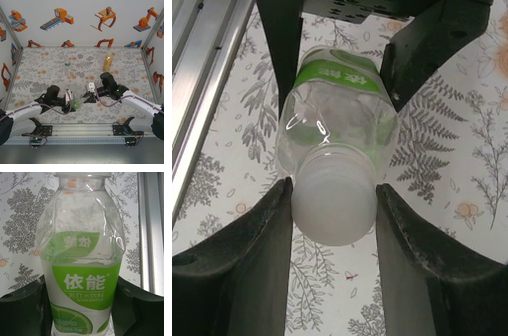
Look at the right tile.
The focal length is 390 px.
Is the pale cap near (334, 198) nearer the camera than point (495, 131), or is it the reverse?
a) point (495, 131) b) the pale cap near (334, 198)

b)

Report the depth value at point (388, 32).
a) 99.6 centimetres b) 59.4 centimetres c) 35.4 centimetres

c)

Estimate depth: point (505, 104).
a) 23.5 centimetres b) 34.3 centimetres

b)

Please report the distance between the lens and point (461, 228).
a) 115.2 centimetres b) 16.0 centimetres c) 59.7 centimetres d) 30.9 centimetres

d)

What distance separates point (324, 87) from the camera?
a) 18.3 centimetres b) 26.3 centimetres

a)

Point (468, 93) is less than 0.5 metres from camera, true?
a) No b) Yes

b)

